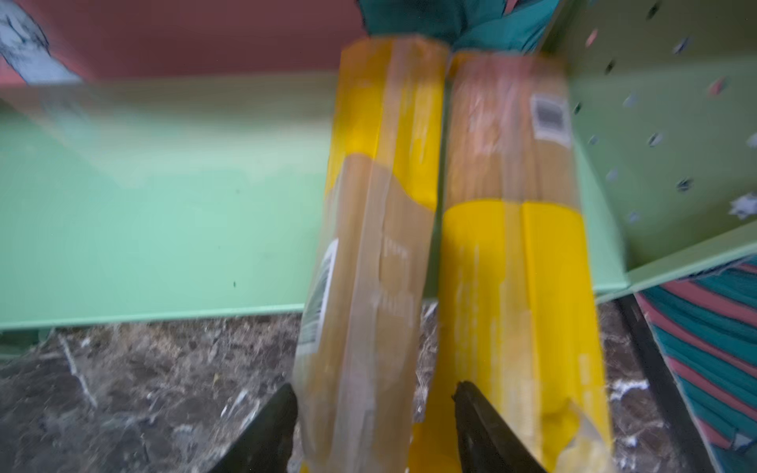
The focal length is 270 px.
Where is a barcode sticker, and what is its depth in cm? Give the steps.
Pixel: (311, 326)
Endpoints: (305, 353), (327, 247)
Apparent span = sqrt((327 - 305)**2 + (353 - 247)**2) = 108 px
Physical span ~ 4.0 cm
Depth = focal length * physical span / apparent span = 270 * 4.0 / 108 = 10.0 cm
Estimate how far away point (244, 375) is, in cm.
25.2
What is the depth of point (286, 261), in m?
0.16
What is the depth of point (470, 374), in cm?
11.0
